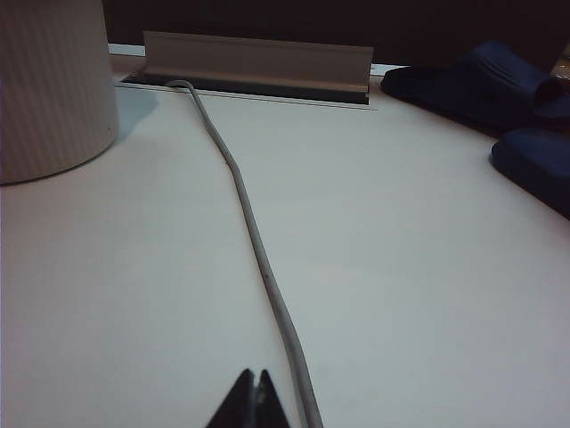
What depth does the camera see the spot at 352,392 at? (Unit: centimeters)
21.7

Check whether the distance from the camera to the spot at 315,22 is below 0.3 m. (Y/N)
N

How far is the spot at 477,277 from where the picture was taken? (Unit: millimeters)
292

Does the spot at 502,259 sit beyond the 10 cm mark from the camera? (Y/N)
Y

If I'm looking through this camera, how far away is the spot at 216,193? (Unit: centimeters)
37.5

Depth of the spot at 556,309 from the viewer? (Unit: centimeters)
27.0

